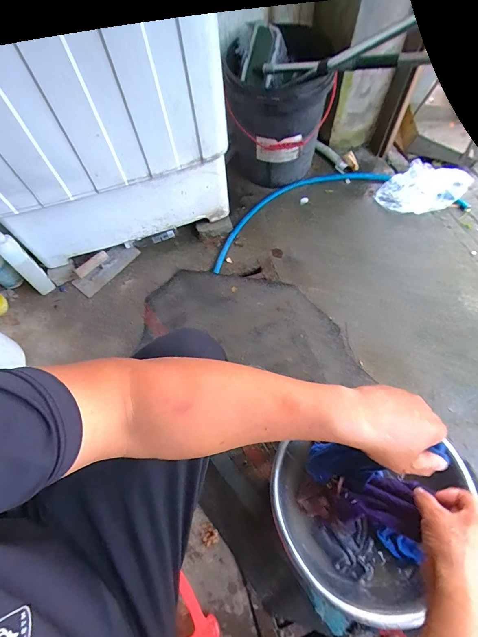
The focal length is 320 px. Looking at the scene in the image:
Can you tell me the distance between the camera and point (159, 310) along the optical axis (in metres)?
0.993

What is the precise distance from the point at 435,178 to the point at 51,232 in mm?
1280

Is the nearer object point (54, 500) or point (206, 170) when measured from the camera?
point (54, 500)

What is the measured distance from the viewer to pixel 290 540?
0.657 meters

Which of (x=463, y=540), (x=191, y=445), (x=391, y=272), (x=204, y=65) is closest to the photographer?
(x=191, y=445)

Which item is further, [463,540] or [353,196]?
[353,196]

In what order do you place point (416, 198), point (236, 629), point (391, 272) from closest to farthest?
point (236, 629)
point (391, 272)
point (416, 198)

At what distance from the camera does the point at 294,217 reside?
1107 millimetres

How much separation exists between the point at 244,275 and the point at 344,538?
0.743 meters

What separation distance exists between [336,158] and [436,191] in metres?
0.364

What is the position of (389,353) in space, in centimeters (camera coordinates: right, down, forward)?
(43.3, 10.0, 91.3)

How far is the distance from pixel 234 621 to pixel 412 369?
0.737 metres

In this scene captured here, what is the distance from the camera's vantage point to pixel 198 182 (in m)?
0.905

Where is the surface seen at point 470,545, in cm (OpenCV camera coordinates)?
(26.8, 26.2, 36.7)

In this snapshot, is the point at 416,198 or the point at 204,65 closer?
the point at 204,65

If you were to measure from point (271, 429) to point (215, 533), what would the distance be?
1.999 feet

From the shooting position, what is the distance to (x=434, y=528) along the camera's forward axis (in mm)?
393

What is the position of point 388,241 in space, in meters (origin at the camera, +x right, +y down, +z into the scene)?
(0.493, -0.253, 1.050)

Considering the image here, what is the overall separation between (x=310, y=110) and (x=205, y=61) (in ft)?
1.340

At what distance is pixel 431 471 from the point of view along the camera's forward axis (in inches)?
13.51

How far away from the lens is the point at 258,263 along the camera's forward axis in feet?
3.504

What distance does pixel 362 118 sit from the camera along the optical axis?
43.19 inches

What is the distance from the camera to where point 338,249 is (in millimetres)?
1059
